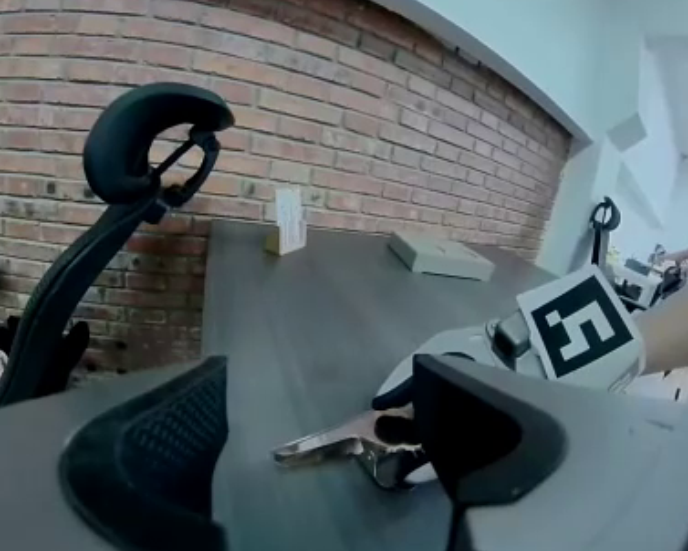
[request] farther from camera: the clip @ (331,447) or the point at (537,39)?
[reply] the point at (537,39)
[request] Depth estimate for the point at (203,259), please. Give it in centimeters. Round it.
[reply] ~70 cm
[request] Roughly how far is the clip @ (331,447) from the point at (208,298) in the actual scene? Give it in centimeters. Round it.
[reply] ~25 cm
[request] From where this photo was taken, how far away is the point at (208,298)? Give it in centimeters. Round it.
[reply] ~36 cm
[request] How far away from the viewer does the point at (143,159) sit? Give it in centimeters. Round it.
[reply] ~26 cm
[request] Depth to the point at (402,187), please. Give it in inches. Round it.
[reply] ~34 in
